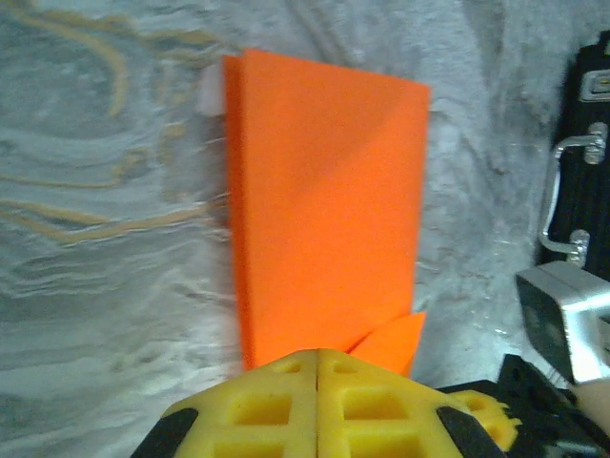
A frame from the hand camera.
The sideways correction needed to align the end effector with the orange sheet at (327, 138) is 0.004 metres right.
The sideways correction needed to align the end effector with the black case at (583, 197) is 0.241 metres right.
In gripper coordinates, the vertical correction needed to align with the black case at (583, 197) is 0.045 metres down.
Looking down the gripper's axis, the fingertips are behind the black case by 0.245 metres.
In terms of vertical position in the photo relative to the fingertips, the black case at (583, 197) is further up.
